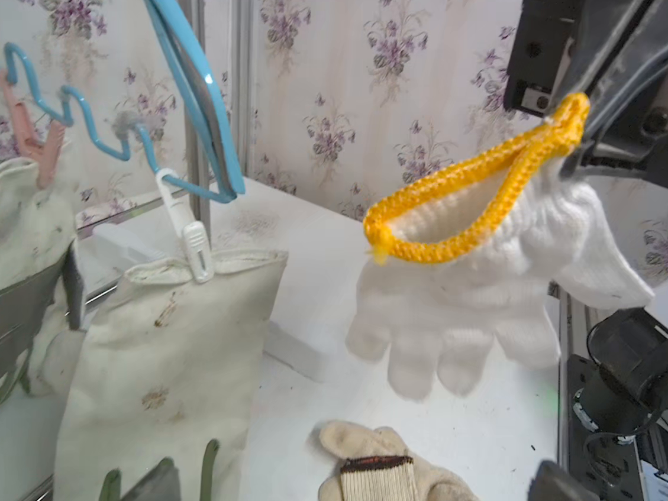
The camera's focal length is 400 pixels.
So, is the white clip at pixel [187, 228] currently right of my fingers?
no
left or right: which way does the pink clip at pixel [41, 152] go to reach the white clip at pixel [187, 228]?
right
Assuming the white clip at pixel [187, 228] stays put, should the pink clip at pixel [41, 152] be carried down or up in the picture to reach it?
down
